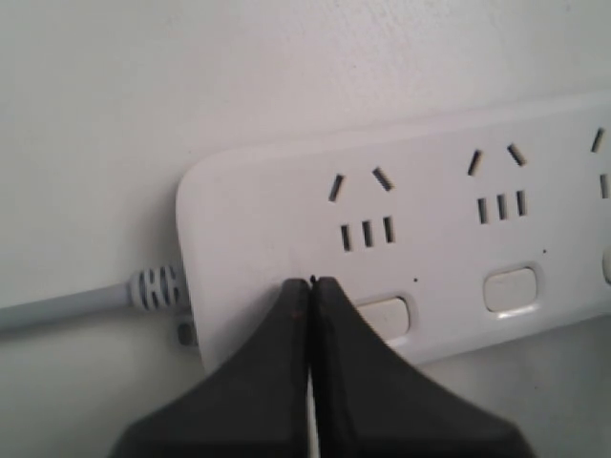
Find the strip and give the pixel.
(287, 219)
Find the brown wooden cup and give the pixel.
No brown wooden cup in view.
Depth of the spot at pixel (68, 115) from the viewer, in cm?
13 cm.
